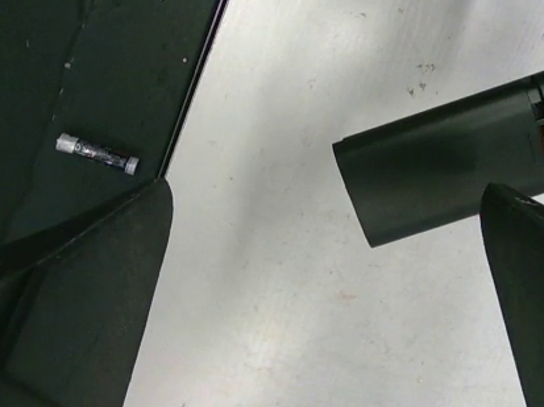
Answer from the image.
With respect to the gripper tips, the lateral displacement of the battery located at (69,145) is 14 centimeters left.
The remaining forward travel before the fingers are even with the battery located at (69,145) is 9 centimeters.
